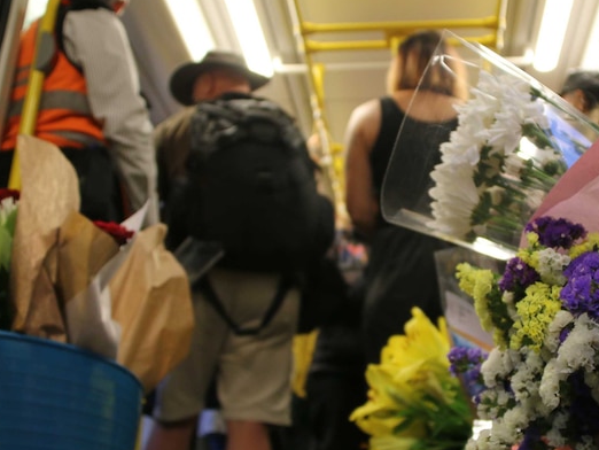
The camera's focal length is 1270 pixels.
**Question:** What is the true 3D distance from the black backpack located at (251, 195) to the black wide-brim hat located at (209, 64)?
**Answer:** 0.65 meters

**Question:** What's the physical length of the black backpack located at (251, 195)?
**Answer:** 0.50 meters

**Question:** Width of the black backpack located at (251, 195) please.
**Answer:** 0.36 meters

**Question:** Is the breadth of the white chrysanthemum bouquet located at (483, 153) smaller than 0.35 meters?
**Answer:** yes

